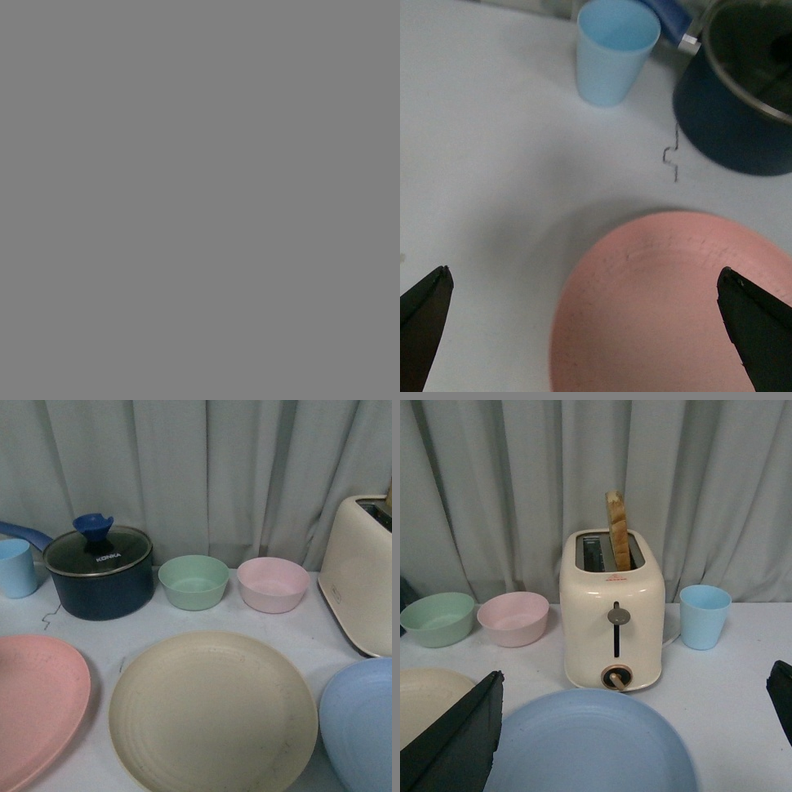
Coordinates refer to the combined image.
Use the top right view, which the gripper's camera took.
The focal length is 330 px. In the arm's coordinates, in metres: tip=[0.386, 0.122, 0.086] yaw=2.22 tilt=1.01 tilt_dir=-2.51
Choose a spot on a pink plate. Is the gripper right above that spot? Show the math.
Pink plate: at (679, 302)
Spot straight below the gripper: (546, 332)
Error right in the image: about 0.113 m
Error up in the image: about 0.025 m
Image right, in the arm's axes = (cos(yaw), sin(yaw)) = (cos(2.22), sin(2.22)) = (-0.605, 0.797)
Image up, in the arm's axes = (-sin(yaw), cos(yaw)) = (-0.797, -0.605)
Move = error right * image right + error up * image up = 0.113 * (-0.605, 0.797) + 0.025 * (-0.797, -0.605) = (-0.088, 0.075) m
Goal = tip + move = (0.386, 0.122) + (-0.088, 0.075) = (0.298, 0.197) m
Length of the move = sqrt((-0.088)^2 + 0.075^2) = 0.116 m
Lined up (within 0.02 m)? 0.116 >= 0.02, so no
